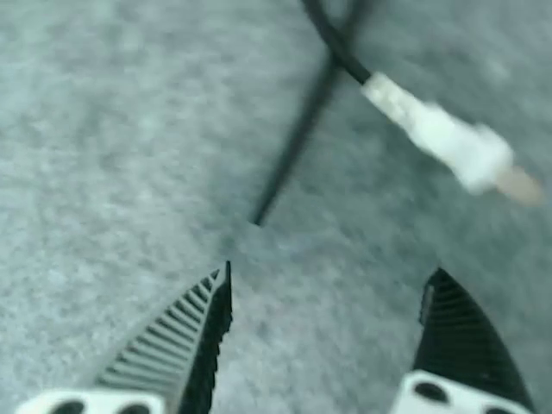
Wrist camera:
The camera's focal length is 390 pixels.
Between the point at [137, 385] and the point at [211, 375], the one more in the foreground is the point at [137, 385].
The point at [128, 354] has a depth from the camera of 0.086 metres.
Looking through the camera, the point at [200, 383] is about 0.089 metres away.
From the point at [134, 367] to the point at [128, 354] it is 0.005 metres.
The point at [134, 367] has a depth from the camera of 0.083 metres.
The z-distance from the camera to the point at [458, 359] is 0.081 metres.
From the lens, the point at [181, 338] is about 0.091 metres away.
